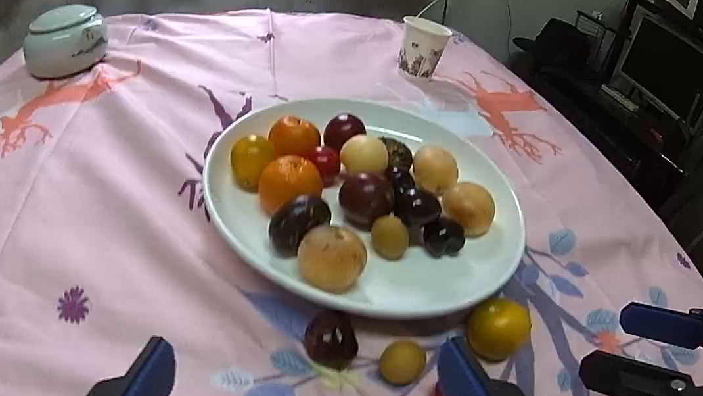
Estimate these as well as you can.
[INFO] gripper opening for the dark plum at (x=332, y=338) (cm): 3
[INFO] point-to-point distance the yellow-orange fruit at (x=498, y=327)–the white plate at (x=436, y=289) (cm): 6
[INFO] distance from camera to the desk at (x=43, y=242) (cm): 26
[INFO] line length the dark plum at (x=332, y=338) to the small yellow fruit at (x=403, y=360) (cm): 4
